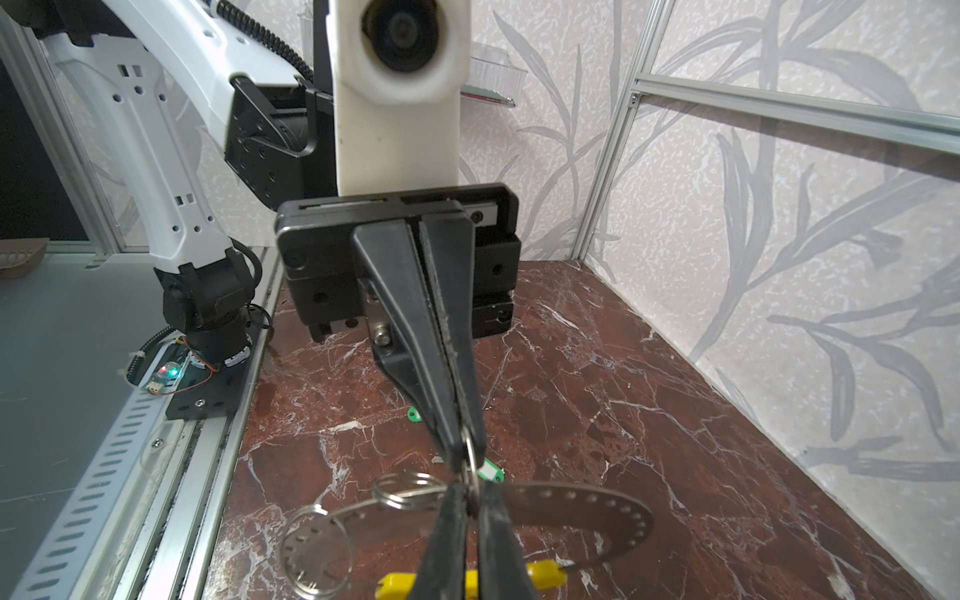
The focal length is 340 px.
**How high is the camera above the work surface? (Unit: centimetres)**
The lens's height over the work surface is 37.2 centimeters.

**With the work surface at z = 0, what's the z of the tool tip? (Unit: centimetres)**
The tool tip's height over the work surface is 27.8 centimeters.

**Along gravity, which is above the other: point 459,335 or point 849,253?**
The one that's higher is point 459,335.

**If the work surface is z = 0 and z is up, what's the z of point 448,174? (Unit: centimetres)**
Point 448,174 is 33.0 centimeters above the work surface.

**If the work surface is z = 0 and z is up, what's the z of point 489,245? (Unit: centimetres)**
Point 489,245 is 30.6 centimeters above the work surface.

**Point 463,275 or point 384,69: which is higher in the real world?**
Of point 463,275 and point 384,69, point 384,69 is higher.

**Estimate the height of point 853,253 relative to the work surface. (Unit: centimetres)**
Point 853,253 is 24.7 centimeters above the work surface.

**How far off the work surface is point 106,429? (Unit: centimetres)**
Point 106,429 is 0.0 centimeters above the work surface.

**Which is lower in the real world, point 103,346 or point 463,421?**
Of point 103,346 and point 463,421, point 103,346 is lower.

